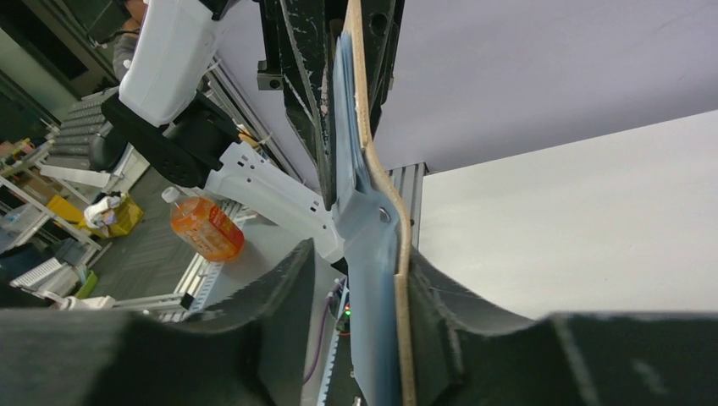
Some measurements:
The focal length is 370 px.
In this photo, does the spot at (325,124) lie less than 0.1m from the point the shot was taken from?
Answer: No.
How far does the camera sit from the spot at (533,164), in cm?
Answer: 64.0cm.
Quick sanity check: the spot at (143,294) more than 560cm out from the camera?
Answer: No.
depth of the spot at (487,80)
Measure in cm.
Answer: 63.3cm.
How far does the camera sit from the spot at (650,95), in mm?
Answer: 595mm.
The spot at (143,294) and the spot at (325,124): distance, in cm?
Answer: 273.3cm.
